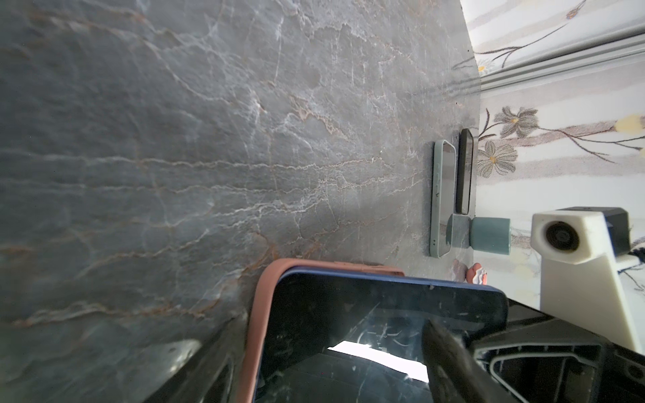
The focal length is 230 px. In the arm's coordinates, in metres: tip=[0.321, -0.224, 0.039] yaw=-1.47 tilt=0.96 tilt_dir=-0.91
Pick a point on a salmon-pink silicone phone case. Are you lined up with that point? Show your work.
Salmon-pink silicone phone case: pixel (276, 269)
Going straight down, the gripper lands at: (296, 313)
Offset right in the picture ≈ -0.007 m
Offset up in the picture ≈ 0.020 m
Picture right, in the arm's axes = (cos(yaw), sin(yaw)) = (cos(-1.47), sin(-1.47)) = (0.101, -0.995)
Picture up, in the arm's axes = (-sin(yaw), cos(yaw)) = (0.995, 0.101)
Move = offset right × picture right + offset up × picture up = -0.007 × (0.101, -0.995) + 0.020 × (0.995, 0.101) = (0.019, 0.009) m
Target = tip + move = (0.321, -0.224) + (0.019, 0.009) = (0.340, -0.215) m
Distance to move = √(0.019² + 0.009²) = 0.021 m
Lined up (within 0.02 m)? 0.021 ≥ 0.02, so no
